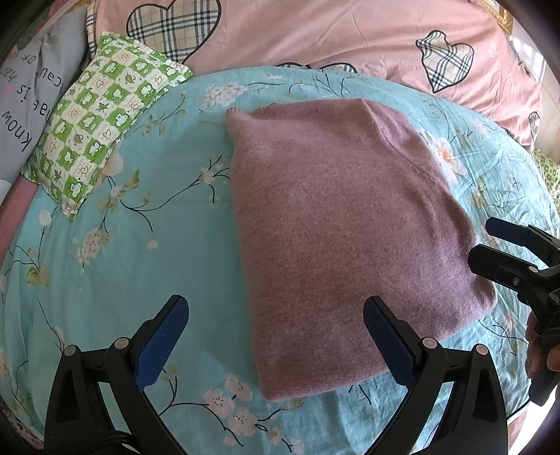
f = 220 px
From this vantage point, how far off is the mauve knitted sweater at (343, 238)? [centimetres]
16.4 centimetres
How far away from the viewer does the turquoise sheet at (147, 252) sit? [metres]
0.222 metres
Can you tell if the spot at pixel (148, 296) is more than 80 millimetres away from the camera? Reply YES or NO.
YES
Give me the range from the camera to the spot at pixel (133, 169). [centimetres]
27.6 centimetres
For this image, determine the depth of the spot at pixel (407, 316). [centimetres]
14.3 centimetres
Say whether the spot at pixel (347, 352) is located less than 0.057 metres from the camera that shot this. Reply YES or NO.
NO
